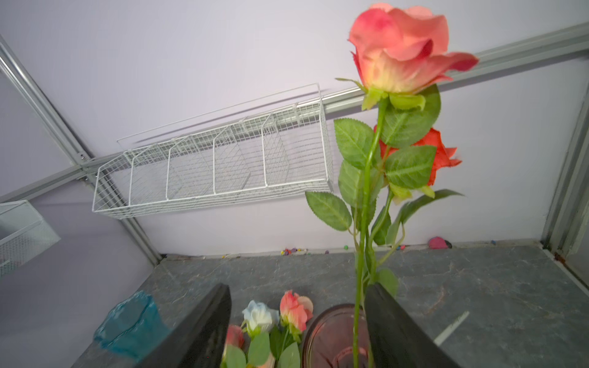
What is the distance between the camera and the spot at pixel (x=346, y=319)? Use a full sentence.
Looking through the camera, the spot at pixel (x=346, y=319) is about 24.0 cm away.
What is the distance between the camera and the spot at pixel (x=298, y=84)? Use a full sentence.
Looking through the camera, the spot at pixel (x=298, y=84) is about 41.2 cm away.
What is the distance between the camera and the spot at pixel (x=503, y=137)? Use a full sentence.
Looking through the camera, the spot at pixel (x=503, y=137) is about 38.7 cm away.
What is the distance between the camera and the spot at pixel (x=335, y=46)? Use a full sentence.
Looking through the camera, the spot at pixel (x=335, y=46) is about 37.2 cm away.
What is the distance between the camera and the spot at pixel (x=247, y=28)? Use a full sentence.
Looking through the camera, the spot at pixel (x=247, y=28) is about 38.8 cm away.
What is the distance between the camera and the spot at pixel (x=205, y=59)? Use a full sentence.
Looking through the camera, the spot at pixel (x=205, y=59) is about 43.1 cm away.
